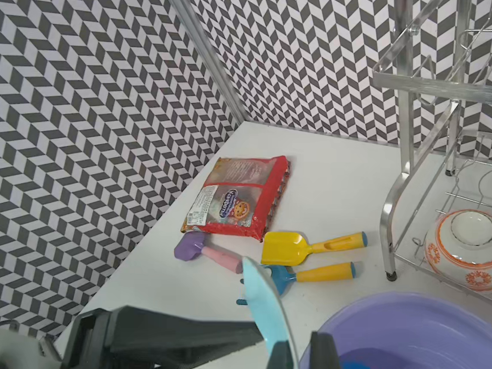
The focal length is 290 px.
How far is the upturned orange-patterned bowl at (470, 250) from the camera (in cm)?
34.2
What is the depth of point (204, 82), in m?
0.814
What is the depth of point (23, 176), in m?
0.557
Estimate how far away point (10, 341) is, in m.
0.098
